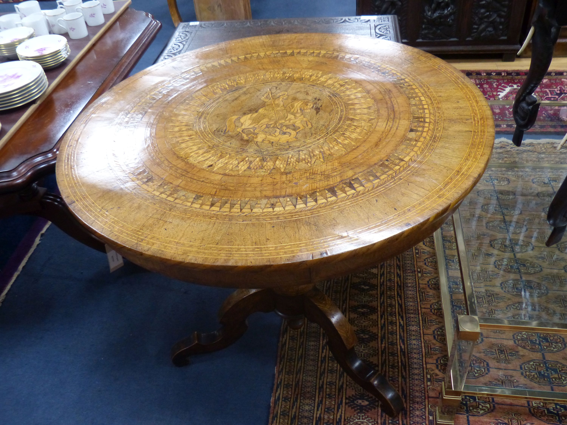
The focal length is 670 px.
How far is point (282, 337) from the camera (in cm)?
181.5
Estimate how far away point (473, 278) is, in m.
1.63
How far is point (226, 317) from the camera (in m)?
1.67
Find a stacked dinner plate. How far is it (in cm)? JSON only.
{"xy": [45, 50], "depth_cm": 195.4}
